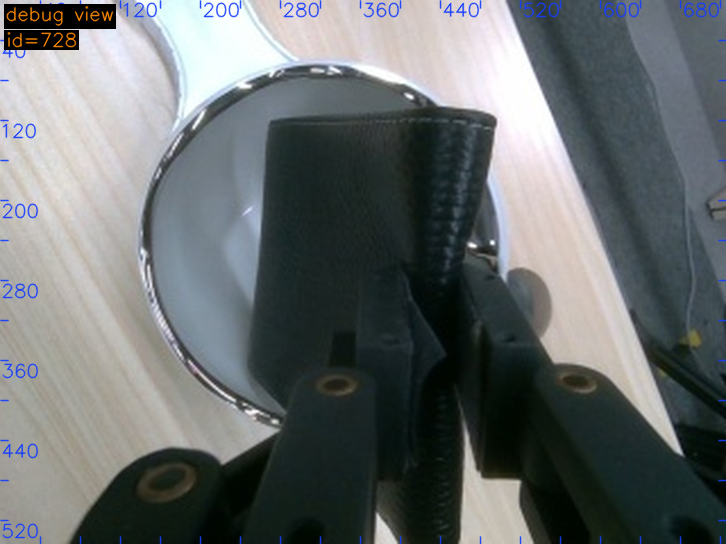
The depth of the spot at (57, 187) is 218 mm.
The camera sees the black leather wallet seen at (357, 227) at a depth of 122 mm.
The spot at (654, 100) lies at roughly 1427 mm from the camera.
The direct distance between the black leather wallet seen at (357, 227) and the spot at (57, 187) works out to 164 mm.
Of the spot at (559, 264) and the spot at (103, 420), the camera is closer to the spot at (103, 420).
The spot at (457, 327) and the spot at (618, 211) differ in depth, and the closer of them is the spot at (457, 327).
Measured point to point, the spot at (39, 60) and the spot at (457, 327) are 226 mm apart.
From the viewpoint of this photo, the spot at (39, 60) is 218 mm away.
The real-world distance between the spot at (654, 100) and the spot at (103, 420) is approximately 1661 mm.
